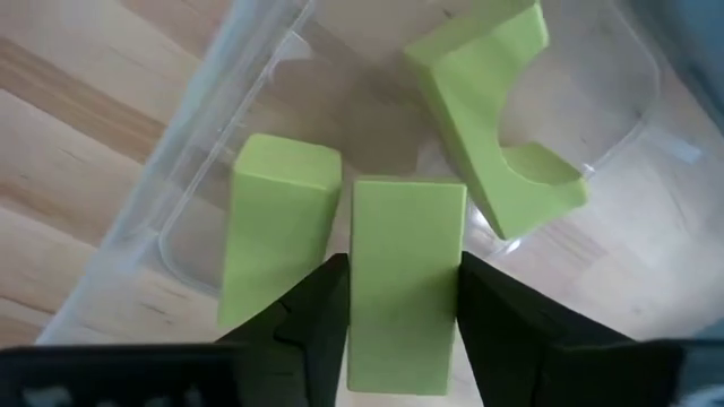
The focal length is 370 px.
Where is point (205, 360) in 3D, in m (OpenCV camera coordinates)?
(-0.016, 0.015, 0.035)

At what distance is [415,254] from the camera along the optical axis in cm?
9.6

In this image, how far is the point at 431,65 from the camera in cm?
8.9

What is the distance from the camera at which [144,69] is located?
0.372ft

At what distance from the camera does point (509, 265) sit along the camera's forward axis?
0.169m

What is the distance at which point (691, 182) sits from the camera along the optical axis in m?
0.154

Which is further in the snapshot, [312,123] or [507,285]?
[312,123]

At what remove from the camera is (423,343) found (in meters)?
0.101

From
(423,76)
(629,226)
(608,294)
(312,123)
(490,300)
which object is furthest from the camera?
(608,294)

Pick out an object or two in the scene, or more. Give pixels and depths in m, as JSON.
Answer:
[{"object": "lime green bar", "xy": [404, 282], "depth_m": 0.098}]

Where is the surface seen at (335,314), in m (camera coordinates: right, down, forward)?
(-0.008, 0.025, 0.082)

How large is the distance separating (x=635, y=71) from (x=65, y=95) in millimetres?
190

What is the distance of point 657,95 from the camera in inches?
5.17

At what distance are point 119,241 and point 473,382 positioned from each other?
0.204 meters

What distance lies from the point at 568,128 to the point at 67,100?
0.172m

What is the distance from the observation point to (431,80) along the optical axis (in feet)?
0.304

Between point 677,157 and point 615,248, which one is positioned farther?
point 615,248

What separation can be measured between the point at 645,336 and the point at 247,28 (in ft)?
0.828
